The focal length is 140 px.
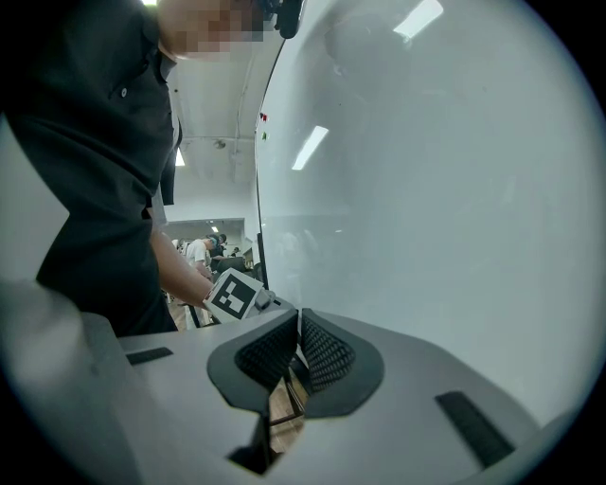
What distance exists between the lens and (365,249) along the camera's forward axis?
0.108m

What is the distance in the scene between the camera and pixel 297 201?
22.2 centimetres

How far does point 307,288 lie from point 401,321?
6.13 inches

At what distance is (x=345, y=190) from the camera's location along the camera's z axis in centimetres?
12.2

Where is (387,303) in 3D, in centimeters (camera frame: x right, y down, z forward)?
(6.2, 4.5, 9.1)

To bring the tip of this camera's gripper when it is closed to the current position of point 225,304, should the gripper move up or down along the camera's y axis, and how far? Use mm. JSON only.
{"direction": "down", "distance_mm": 36}

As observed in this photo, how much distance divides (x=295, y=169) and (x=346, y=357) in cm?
24.0

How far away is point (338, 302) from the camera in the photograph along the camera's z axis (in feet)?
0.491

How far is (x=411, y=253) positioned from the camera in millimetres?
74

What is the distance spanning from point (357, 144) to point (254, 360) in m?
0.164

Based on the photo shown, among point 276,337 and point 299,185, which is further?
point 299,185

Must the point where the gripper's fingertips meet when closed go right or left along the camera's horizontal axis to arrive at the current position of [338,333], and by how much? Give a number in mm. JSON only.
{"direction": "right", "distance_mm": 27}

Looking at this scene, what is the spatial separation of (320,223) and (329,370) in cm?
14.2

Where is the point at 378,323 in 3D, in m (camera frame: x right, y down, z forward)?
(0.061, 0.066, 0.100)

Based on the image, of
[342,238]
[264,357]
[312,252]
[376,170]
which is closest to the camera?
[264,357]

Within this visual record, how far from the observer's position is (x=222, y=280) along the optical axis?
0.191m

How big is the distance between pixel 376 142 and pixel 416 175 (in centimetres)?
4.1

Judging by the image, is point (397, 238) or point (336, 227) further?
point (336, 227)

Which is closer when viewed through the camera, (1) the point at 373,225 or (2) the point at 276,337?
(2) the point at 276,337

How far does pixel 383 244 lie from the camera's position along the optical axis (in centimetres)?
9.2

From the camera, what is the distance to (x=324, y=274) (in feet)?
0.564

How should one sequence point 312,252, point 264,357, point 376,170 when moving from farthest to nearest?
point 312,252 > point 376,170 > point 264,357

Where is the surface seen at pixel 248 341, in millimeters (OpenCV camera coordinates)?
(-27, 49, 60)

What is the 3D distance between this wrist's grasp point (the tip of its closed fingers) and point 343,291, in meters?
0.059

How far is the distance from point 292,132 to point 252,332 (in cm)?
28.4

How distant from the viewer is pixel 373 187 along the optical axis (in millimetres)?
94

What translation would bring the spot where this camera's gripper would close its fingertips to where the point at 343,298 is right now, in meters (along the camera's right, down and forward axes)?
(0.049, 0.006, 0.035)
